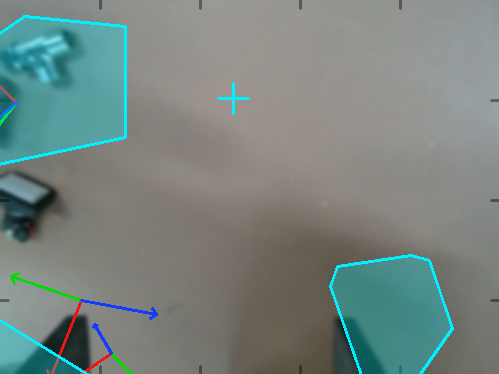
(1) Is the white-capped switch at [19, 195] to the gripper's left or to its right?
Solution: Left.
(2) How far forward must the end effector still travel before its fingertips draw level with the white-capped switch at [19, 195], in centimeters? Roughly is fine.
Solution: 21 cm.
